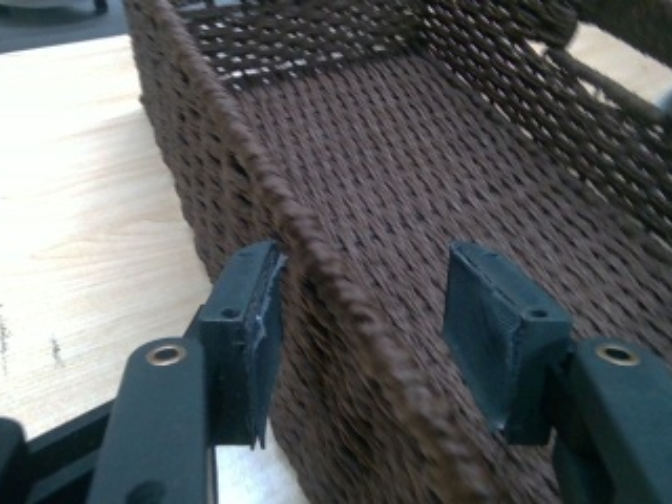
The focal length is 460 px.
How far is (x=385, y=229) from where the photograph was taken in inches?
10.42

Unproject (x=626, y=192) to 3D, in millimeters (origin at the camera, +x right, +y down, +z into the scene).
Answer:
(181, -37, 290)

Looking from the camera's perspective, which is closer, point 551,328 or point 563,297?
point 551,328

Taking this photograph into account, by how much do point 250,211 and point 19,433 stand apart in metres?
0.090

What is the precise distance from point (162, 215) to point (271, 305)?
8.09 inches

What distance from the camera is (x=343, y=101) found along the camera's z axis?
0.347 meters

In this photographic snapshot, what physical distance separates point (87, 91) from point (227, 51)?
118mm

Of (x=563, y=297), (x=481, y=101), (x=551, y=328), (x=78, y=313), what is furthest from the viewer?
(x=481, y=101)

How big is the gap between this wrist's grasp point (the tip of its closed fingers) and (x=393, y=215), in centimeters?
16.5

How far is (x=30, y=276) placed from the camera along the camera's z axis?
0.754 ft

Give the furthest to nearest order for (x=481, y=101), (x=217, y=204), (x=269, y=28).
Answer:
(x=481, y=101) → (x=269, y=28) → (x=217, y=204)

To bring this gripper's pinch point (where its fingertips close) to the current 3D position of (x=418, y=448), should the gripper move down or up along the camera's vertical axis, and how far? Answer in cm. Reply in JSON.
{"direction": "down", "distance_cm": 2.3}

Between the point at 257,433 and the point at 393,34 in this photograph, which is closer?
the point at 257,433

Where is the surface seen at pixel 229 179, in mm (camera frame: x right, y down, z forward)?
(-37, -25, 158)

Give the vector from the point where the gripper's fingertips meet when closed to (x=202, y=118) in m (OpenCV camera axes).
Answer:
(-0.056, -0.059, 0.060)

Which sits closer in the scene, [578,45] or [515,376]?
[515,376]

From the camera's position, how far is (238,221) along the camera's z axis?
163mm

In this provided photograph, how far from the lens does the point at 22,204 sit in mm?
261

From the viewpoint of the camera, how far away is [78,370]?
0.657 feet

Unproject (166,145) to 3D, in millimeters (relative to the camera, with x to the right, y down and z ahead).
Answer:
(-102, -64, 269)

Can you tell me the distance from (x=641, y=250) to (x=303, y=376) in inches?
9.66

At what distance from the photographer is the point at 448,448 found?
0.221ft

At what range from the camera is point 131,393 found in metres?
0.059

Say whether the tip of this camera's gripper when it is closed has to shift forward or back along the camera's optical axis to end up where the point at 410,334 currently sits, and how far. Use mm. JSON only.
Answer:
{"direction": "forward", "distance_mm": 107}

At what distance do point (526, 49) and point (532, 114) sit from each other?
0.146 feet

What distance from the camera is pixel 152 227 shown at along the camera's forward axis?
0.856ft
